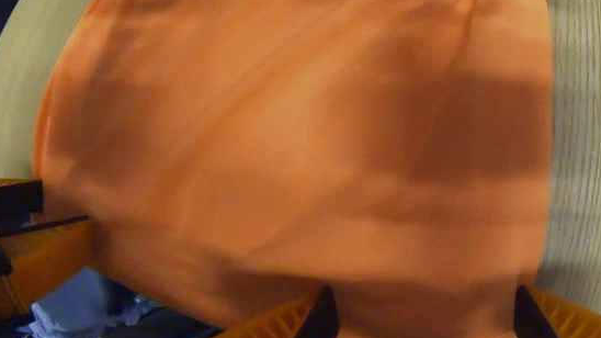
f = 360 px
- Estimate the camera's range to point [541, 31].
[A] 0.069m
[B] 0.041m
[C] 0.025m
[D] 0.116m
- [D]
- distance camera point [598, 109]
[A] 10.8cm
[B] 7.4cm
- [A]
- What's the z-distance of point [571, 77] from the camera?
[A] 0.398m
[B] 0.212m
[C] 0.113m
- [C]
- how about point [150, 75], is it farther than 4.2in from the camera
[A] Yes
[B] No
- [A]
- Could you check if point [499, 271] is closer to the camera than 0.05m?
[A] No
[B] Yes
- [A]
